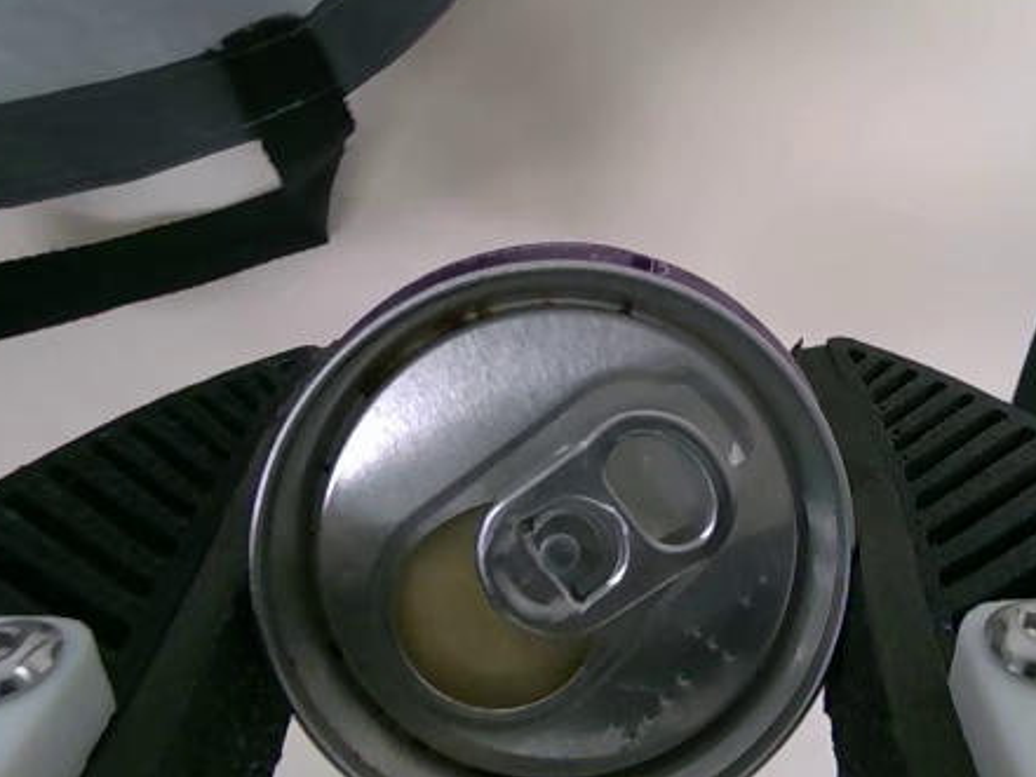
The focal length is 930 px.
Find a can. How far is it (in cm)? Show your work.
Location: (553, 510)
Endpoints: (281, 675), (824, 422)
Span in pixels = √((824 − 281)² + (675 − 422)²) = 599 px
Actual span ≈ 5.3 cm
Depth = focal length × actual span / span in pixels = 930 × 5.3 / 599 = 8.2 cm
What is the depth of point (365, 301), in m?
0.338
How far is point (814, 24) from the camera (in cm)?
37.2
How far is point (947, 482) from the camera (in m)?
0.089
